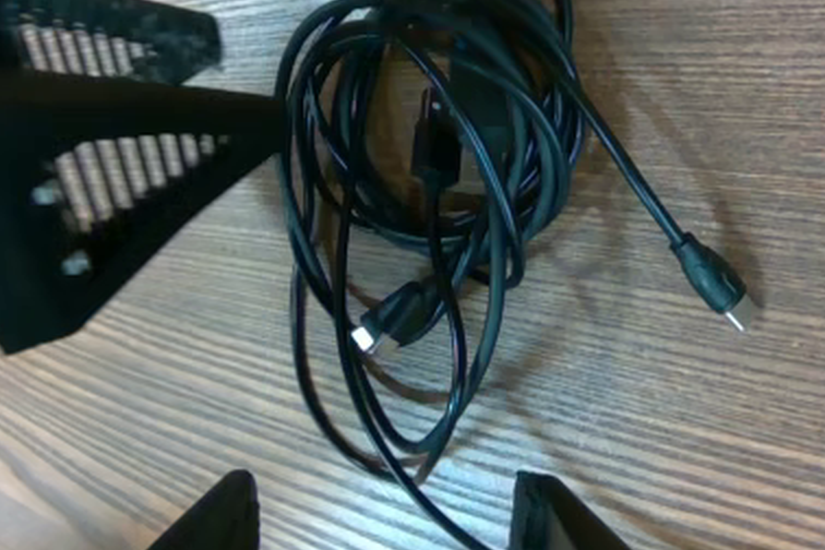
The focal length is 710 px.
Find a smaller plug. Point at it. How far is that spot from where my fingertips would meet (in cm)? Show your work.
Where the fingertips would meet: pixel (393, 506), depth ≈ 9.5 cm
Smaller plug: pixel (710, 271), depth ≈ 17.3 cm
Forward = object depth - fingertip depth = 17.3 - 9.5 = 7.8 cm
Right of the fingertips ≈ 7.7 cm
Down from the fingertips ≈ -2.9 cm
Total distance = √(forward² + right² + down²) = √(7.8² + 7.7² + (-2.9)²) = 11.3 cm
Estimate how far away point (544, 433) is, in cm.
21.5
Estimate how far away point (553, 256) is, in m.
0.205
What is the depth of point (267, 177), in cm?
26.4
